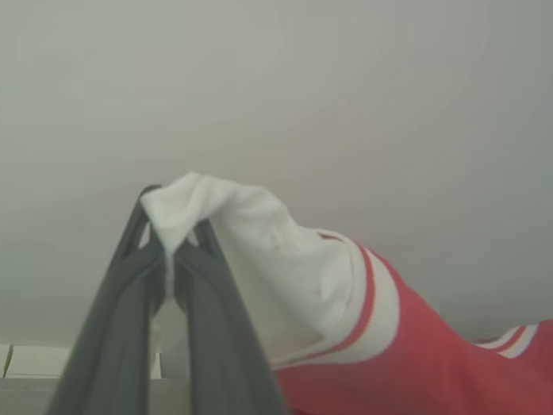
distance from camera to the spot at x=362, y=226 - 42cm
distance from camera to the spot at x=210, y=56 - 29cm
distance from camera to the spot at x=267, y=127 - 33cm
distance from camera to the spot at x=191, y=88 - 29cm
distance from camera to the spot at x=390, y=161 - 38cm
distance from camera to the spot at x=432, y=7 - 31cm
